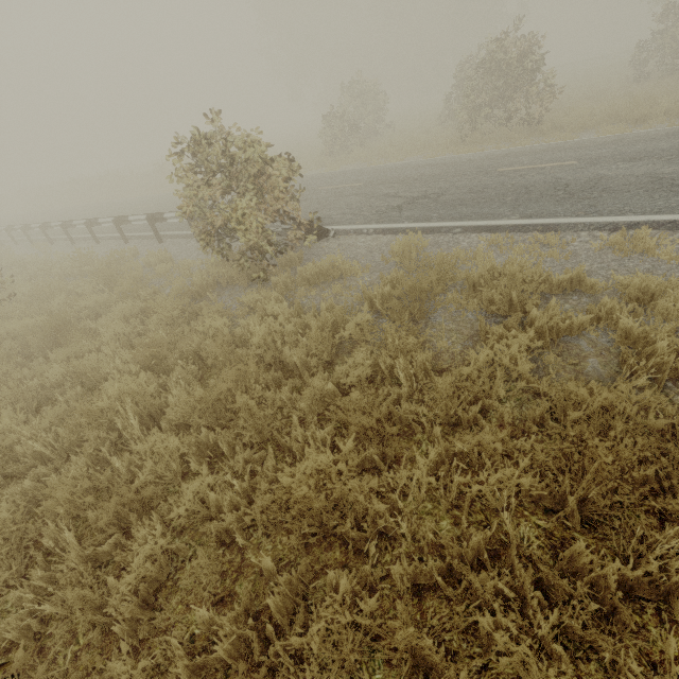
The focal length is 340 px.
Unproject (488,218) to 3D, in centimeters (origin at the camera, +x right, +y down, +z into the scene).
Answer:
(297, -242, 676)

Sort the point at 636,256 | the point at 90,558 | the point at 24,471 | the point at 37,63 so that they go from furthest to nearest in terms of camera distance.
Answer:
the point at 37,63 → the point at 636,256 → the point at 24,471 → the point at 90,558

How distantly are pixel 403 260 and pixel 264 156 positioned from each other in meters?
3.06

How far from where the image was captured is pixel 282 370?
4695 millimetres

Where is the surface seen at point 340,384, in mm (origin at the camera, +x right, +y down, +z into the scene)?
(6, 535, 4031)

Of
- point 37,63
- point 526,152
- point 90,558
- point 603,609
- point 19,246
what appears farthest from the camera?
point 37,63

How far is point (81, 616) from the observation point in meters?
2.49

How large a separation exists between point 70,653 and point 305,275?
5228 millimetres

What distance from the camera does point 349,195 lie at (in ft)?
33.6

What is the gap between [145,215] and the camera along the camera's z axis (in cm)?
1126

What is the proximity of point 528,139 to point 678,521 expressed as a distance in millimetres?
14282

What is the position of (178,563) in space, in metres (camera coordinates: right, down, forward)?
(-1.35, 1.88, 2.84)

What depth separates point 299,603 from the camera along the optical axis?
2.39 metres

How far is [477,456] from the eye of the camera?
2.90 meters

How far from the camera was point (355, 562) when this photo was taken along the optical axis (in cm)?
258

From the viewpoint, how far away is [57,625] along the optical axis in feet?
8.68

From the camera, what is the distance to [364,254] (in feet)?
23.0

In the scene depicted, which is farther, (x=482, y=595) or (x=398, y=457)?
(x=398, y=457)

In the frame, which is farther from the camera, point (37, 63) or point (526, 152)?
point (37, 63)
